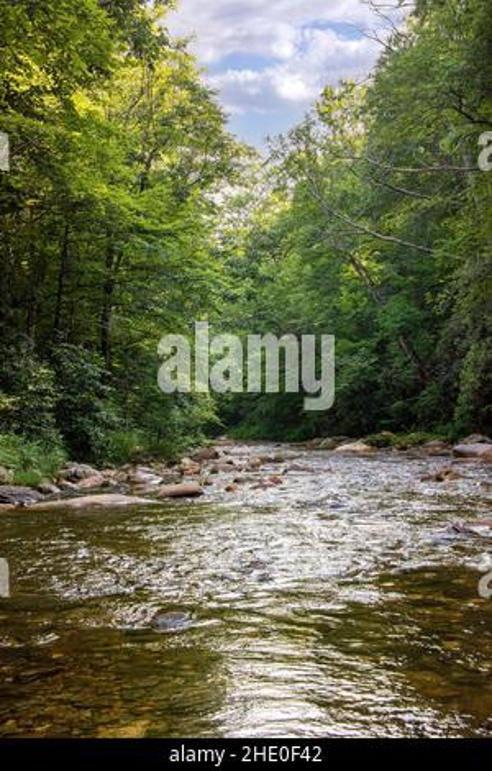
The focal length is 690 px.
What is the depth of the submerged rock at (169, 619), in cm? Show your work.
Edge pixels: (151, 622), (191, 619)
Real span ≈ 20.8 cm
Span in pixels = √((191 − 151)² + (622 − 619)²) = 40 px
Distance = focal length × real span ÷ span in pixels = 690 × 20.8 ÷ 40 = 358.8 cm
